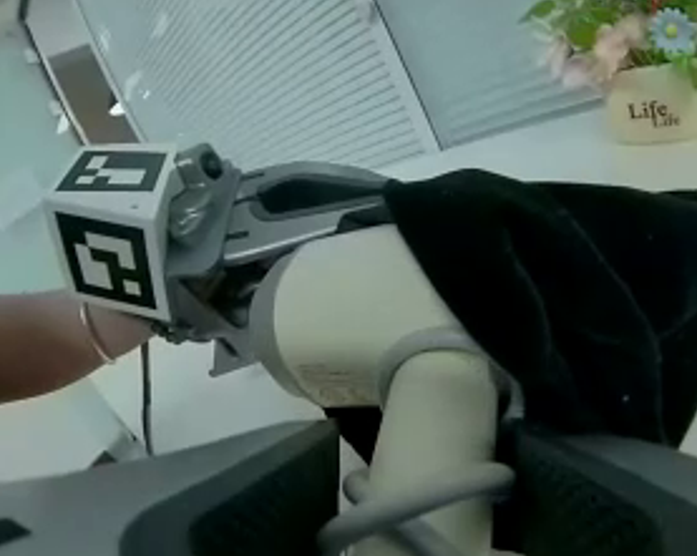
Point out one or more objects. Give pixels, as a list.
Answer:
- bag (620, 265)

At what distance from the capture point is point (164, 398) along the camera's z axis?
0.39 meters

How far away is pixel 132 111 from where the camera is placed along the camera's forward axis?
1281mm

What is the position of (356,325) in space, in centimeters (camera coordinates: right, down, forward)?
(0.2, 1.3, 10.7)

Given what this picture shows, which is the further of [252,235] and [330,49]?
[330,49]

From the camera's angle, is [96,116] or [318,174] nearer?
[318,174]

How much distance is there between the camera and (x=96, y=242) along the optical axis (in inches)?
6.93

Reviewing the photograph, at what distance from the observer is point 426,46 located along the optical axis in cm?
55.2

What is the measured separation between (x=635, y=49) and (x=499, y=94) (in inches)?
12.15

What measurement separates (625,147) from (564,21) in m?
0.14

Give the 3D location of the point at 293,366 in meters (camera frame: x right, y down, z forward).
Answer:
(-0.017, 0.027, 0.117)

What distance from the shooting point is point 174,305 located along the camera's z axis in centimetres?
19.9

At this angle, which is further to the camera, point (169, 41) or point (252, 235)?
point (169, 41)

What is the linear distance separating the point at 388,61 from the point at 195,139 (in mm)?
764

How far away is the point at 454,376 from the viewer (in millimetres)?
95

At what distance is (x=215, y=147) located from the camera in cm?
109.3

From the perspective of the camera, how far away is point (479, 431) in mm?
89

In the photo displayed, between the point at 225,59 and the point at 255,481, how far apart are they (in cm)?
100.4
